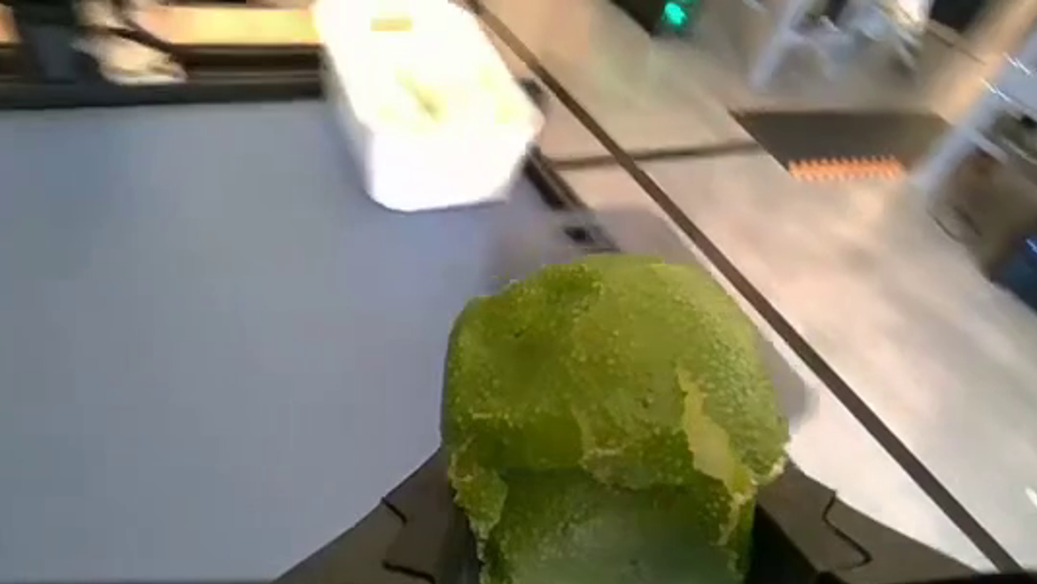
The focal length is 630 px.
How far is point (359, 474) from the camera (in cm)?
36.9
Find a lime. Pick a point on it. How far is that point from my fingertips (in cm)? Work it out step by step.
Where the fingertips would meet: pixel (572, 457), depth: about 10.9 cm
Lime: pixel (609, 408), depth: about 7.4 cm
Ahead = object depth - fingertip depth = 7.4 - 10.9 = -3.5 cm
Right of the fingertips: about 0.1 cm
Down from the fingertips: about -1.2 cm
Distance = sqrt(ahead^2 + right^2 + down^2) = sqrt((-3.5)^2 + 0.1^2 + (-1.2)^2) = 3.7 cm
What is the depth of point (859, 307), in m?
2.10
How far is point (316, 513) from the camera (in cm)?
34.8
